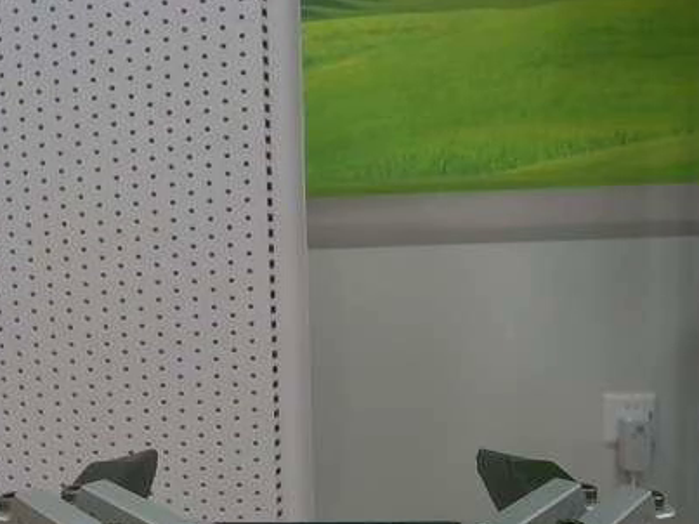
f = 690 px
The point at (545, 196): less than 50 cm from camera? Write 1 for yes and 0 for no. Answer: 0
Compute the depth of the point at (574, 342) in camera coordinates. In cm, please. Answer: 115.4 cm
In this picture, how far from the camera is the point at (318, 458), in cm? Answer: 114.4 cm
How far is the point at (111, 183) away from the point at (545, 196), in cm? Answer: 75.0 cm
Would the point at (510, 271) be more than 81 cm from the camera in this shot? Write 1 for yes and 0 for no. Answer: 1
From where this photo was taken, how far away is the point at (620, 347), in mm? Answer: 1156 mm
